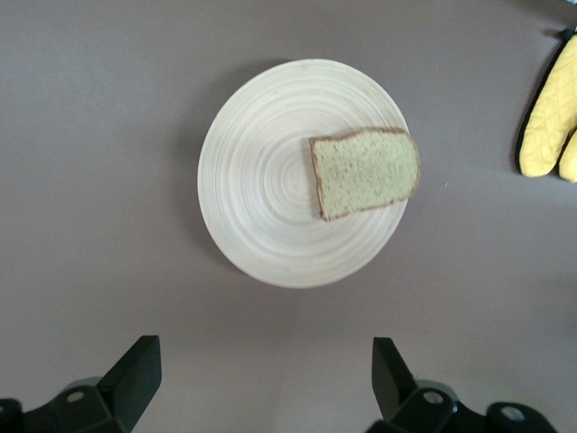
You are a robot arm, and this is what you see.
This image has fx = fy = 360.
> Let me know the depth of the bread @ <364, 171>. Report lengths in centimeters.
around 49.8 centimeters
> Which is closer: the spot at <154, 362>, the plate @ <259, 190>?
the spot at <154, 362>
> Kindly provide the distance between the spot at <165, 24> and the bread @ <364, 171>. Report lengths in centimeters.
around 30.4 centimeters
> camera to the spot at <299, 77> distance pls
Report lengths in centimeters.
around 44.5 centimeters
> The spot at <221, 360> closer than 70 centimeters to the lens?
yes
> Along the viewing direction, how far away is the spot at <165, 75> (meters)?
around 0.429 meters
